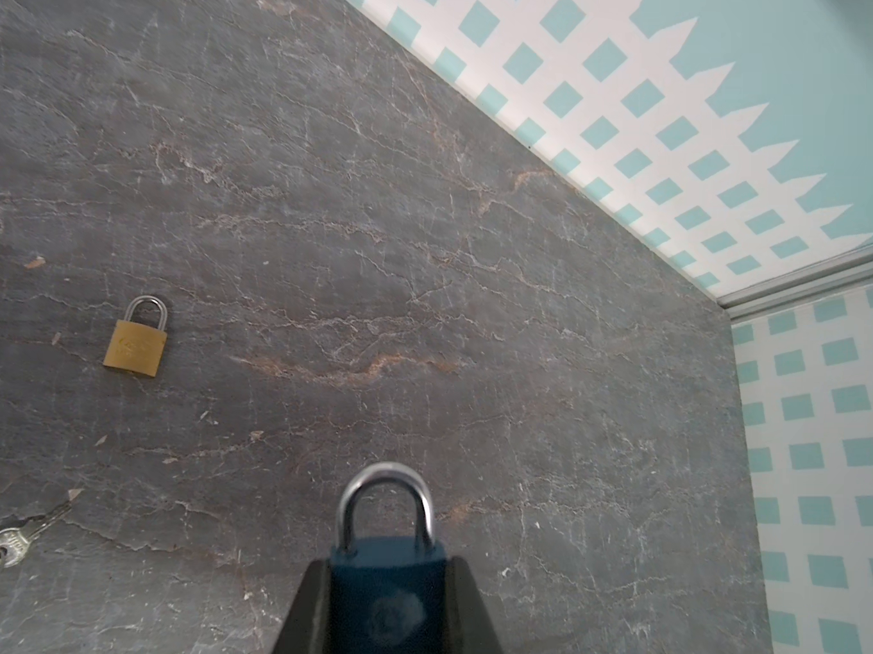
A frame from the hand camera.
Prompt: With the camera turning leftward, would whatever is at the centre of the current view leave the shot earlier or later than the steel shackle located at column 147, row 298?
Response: Earlier

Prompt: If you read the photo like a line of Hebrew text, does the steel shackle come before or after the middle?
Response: After

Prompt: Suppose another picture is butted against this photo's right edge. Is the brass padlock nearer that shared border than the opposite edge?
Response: No

